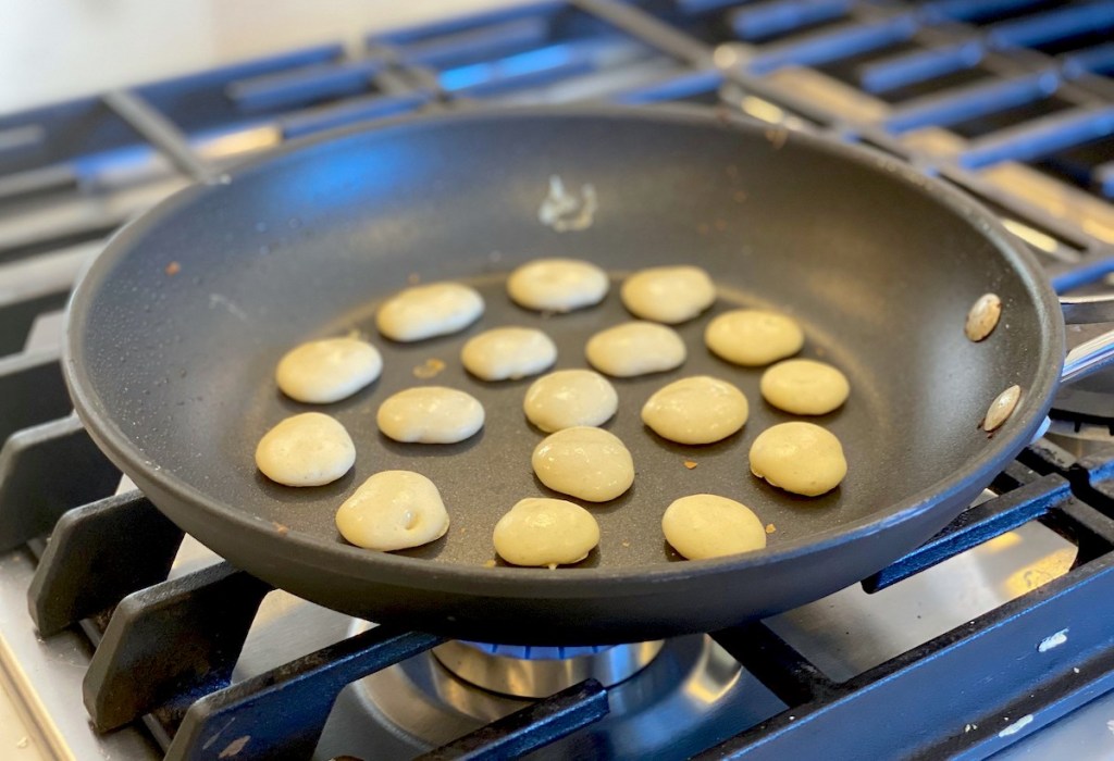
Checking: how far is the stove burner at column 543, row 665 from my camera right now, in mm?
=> Around 514 millimetres.
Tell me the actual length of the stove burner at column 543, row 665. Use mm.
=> around 61 millimetres
